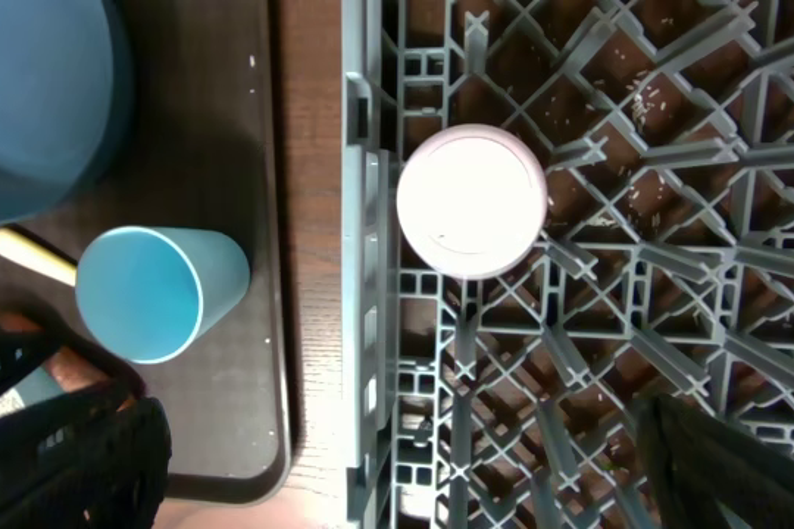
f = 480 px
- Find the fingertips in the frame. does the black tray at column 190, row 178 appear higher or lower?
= higher
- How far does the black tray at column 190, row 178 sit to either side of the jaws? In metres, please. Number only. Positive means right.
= -0.144
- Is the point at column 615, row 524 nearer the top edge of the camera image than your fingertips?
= no
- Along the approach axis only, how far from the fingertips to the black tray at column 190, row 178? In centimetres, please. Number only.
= 25.4
